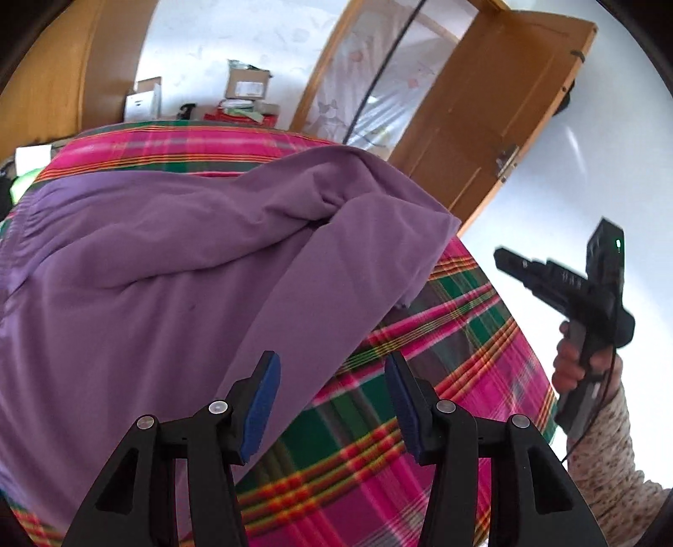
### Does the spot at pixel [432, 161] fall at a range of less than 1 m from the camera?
no

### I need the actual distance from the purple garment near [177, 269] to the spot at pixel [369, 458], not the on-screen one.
0.202 m

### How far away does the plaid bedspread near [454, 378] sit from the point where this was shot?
0.240 m

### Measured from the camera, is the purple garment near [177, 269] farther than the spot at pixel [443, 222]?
no

